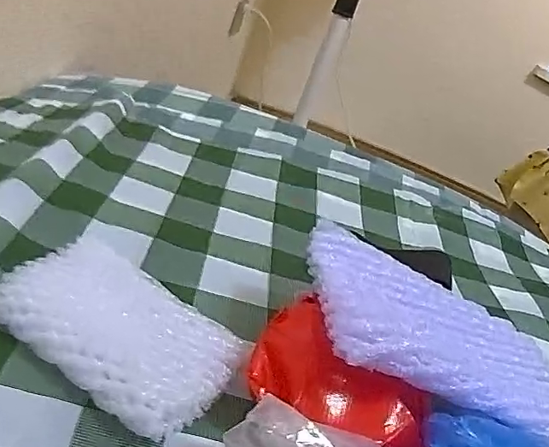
estimated depth of pixel (196, 429) (cm): 16.2
true distance pixel (285, 252) to pixel (326, 15) (cm): 122.2
pixel (326, 15) camera range (cm): 135.3
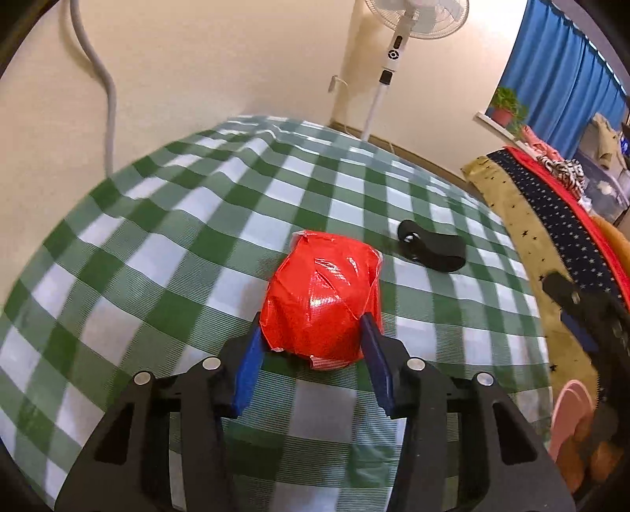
estimated depth of pixel (195, 360) (cm): 10.4
true distance pixel (234, 59) to pixel (385, 292) (cm): 36.1
pixel (233, 334) camera range (cm): 12.0
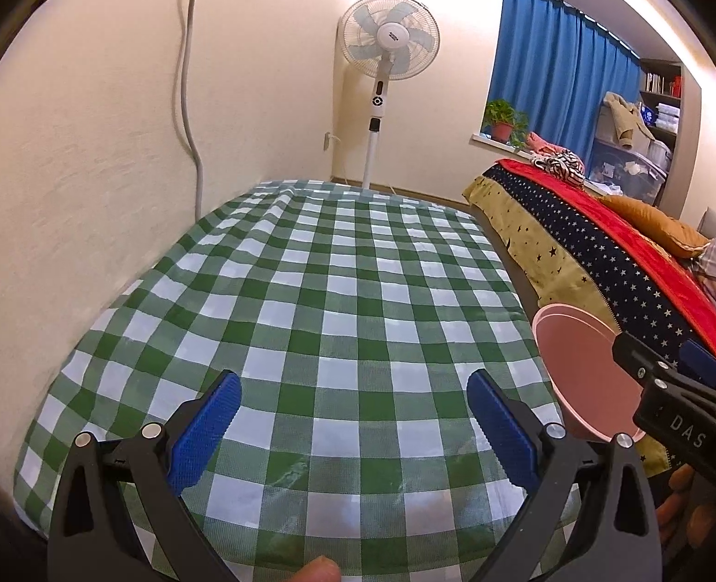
estimated depth of pixel (544, 288) (cm): 57.0
true distance pixel (544, 288) to pixel (277, 110) (cm): 76.4
pixel (235, 264) camera range (cm): 30.5
